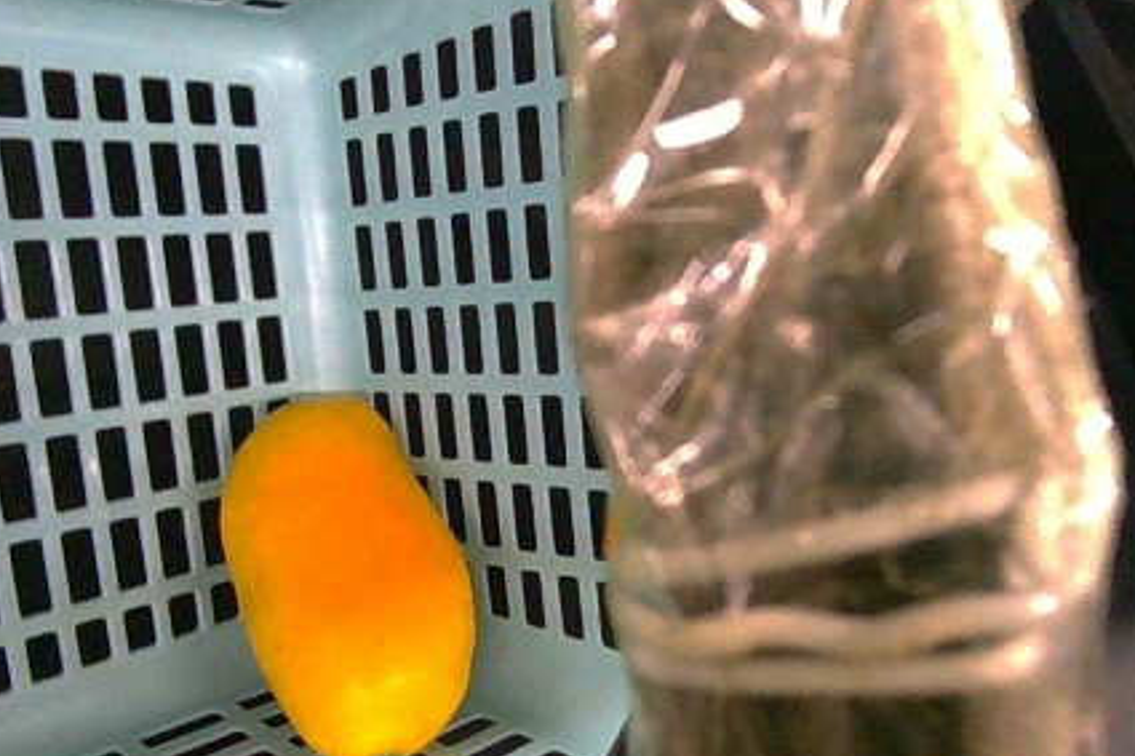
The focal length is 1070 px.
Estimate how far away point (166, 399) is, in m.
0.317
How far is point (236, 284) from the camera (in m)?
0.328
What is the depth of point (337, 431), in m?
0.315
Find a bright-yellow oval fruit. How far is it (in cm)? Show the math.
Position in the image: (340, 551)
Endpoints: (292, 403), (407, 751)
Size in pixels = sqrt((407 - 292)^2 + (751 - 403)^2) = 367 px
Physical size: about 10.9 cm
Depth = focal length * physical size / size in pixels = 1070 * 10.9 / 367 = 31.8 cm
